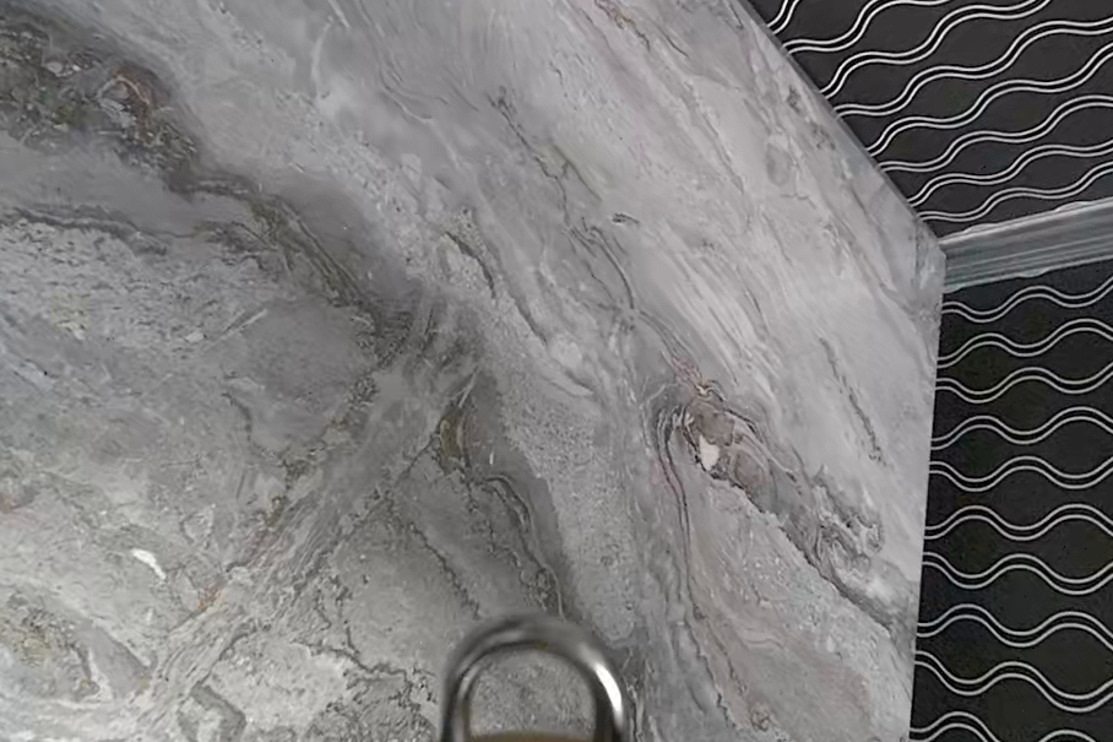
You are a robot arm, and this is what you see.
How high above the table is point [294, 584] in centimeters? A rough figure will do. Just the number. 0
